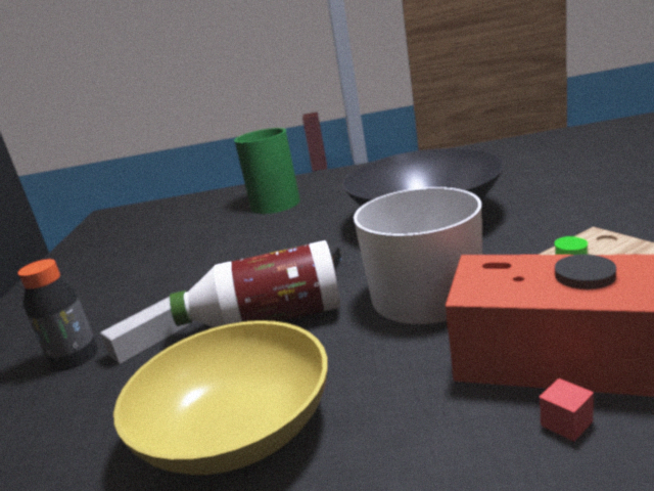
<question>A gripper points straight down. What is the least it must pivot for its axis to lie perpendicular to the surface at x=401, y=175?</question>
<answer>Approximately 50°</answer>
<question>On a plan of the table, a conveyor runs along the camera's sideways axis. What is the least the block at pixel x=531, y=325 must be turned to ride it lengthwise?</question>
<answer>Approximately 20°</answer>
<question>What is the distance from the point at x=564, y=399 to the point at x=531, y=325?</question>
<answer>Approximately 5 cm</answer>
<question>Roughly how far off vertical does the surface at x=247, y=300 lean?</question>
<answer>Approximately 15°</answer>
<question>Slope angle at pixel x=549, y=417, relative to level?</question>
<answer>Approximately 90°</answer>
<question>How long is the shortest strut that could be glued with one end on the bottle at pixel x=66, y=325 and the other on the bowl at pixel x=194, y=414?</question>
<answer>Approximately 12 cm</answer>
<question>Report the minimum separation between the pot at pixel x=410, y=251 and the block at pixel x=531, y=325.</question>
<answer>Approximately 1 cm</answer>
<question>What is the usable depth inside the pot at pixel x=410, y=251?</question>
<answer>Approximately 8 cm</answer>
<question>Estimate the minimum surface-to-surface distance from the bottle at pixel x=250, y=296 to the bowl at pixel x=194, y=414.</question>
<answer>Approximately 4 cm</answer>
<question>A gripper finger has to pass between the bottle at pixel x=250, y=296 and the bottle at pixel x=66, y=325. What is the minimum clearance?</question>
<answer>Approximately 8 cm</answer>
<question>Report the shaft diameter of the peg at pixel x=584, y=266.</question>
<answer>Approximately 4 cm</answer>
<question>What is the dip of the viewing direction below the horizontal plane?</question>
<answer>Approximately 23°</answer>
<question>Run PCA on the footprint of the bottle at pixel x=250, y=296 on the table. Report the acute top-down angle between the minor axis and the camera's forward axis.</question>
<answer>Approximately 9°</answer>
